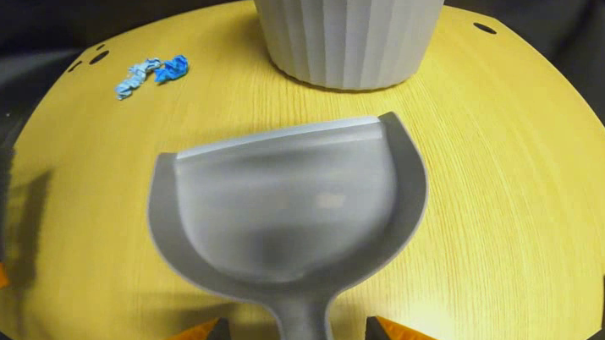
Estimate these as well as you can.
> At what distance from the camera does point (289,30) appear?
21 cm from the camera.
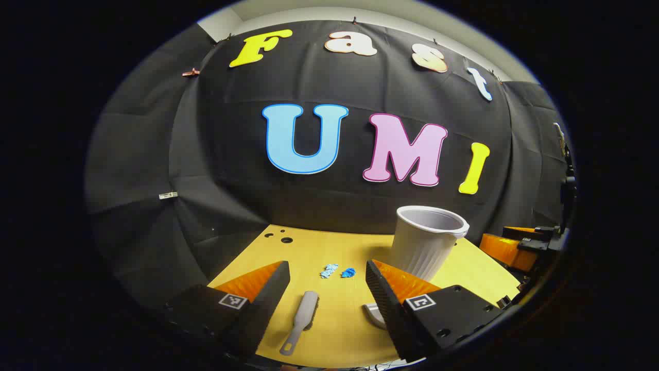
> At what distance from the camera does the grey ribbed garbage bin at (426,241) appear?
34 cm from the camera.
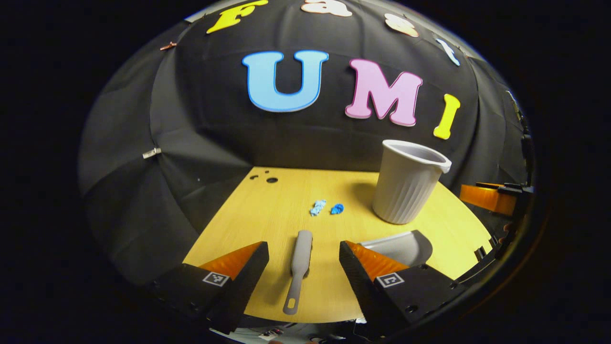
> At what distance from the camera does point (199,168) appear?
61 cm from the camera.
